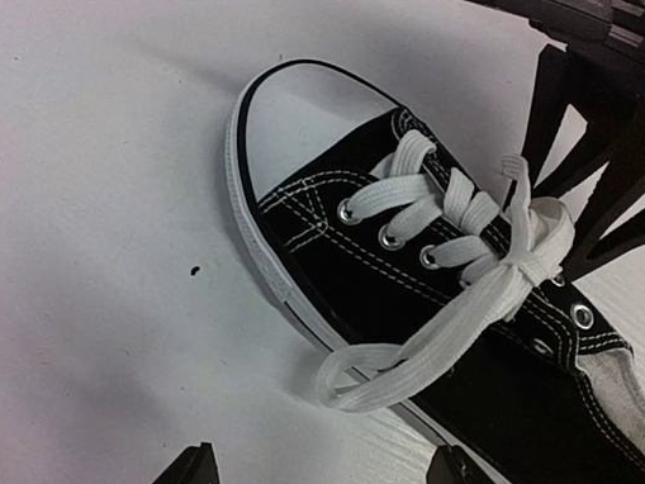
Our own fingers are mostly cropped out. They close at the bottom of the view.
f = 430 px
To touch the white rubber sole, the robot must shift its gripper 15 millimeters to the left, 3 millimeters up and 72 millimeters forward.
The left/right gap between the gripper fingers and the shoe at (501, 375) measures 60 millimeters to the right.
The along-axis distance from the fingertips to the shoe at (501, 375) works out to 43 millimeters.
